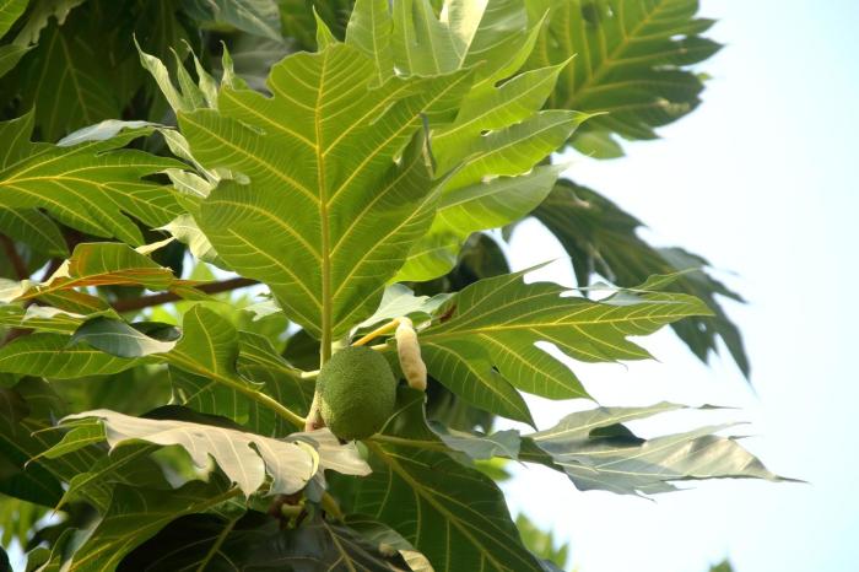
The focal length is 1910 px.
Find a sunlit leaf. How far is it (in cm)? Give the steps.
Location: (319, 182)
Opposite edges: (302, 324), (336, 44)
Size in pixels = √((336 - 302)² + (324 - 44)²) = 282 px
Actual size ≈ 37.1 cm
Distance = focal length · actual size / size in pixels = 1910 · 37.1 / 282 = 251.3 cm
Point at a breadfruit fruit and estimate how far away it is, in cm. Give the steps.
Location: (356, 393)
Opposite edges: (351, 440), (360, 346)
Size in pixels = √((360 - 351)² + (440 - 346)²) = 94 px
Actual size ≈ 12.2 cm
Distance = focal length · actual size / size in pixels = 1910 · 12.2 / 94 = 247.9 cm
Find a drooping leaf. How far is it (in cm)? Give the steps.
Location: (223, 449)
Opposite edges: (69, 415), (366, 471)
Size in pixels = √((366 - 69)² + (471 - 415)²) = 302 px
Actual size ≈ 36.4 cm
Distance = focal length · actual size / size in pixels = 1910 · 36.4 / 302 = 230.2 cm
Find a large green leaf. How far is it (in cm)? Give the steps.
Location: (535, 317)
Opposite edges: (425, 356), (704, 307)
Size in pixels = √((704 - 425)² + (356 - 307)²) = 283 px
Actual size ≈ 40.4 cm
Distance = focal length · actual size / size in pixels = 1910 · 40.4 / 283 = 272.7 cm
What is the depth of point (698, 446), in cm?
258.0
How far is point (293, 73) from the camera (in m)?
2.360
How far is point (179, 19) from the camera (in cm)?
402.1
